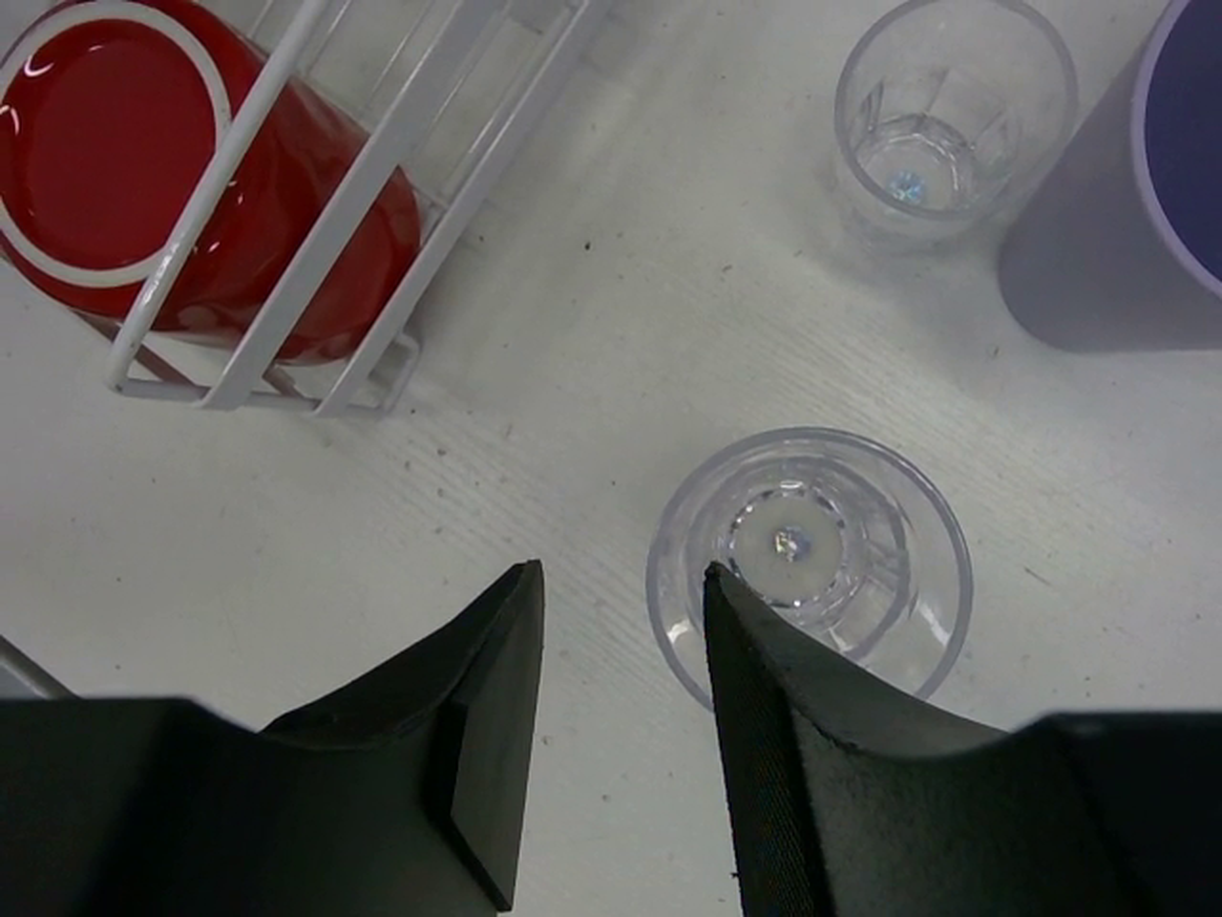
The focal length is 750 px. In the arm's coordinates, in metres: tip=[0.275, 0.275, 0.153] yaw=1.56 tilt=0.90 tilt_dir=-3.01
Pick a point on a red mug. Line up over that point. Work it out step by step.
Red mug: at (121, 94)
Spot straight below the gripper: (685, 521)
Offset right in the picture: about -0.127 m
Offset up in the picture: about 0.111 m
Picture right, in the arm's axes = (cos(yaw), sin(yaw)) = (cos(1.56), sin(1.56)) = (0.011, 1.000)
Picture up, in the arm's axes = (-sin(yaw), cos(yaw)) = (-1.000, 0.011)
Move = offset right * picture right + offset up * picture up = -0.127 * (0.011, 1.000) + 0.111 * (-1.000, 0.011) = (-0.112, -0.126) m
Goal = tip + move = (0.275, 0.275) + (-0.112, -0.126) = (0.163, 0.149) m
Length of the move = sqrt((-0.112)^2 + (-0.126)^2) = 0.169 m
Lined up already (within 0.02 m)? 0.169 >= 0.02, so no
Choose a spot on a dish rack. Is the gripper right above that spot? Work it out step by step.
Dish rack: at (447, 81)
Spot straight below the gripper: (685, 521)
Offset right in the picture: about -0.054 m
Offset up in the picture: about 0.122 m
Picture right, in the arm's axes = (cos(yaw), sin(yaw)) = (cos(1.56), sin(1.56)) = (0.011, 1.000)
Picture up, in the arm's axes = (-sin(yaw), cos(yaw)) = (-1.000, 0.011)
Move = offset right * picture right + offset up * picture up = -0.054 * (0.011, 1.000) + 0.122 * (-1.000, 0.011) = (-0.123, -0.053) m
Goal = tip + move = (0.275, 0.275) + (-0.123, -0.053) = (0.152, 0.222) m
Length of the move = sqrt((-0.123)^2 + (-0.053)^2) = 0.134 m
Lined up (within 0.02 m)? 0.134 >= 0.02, so no
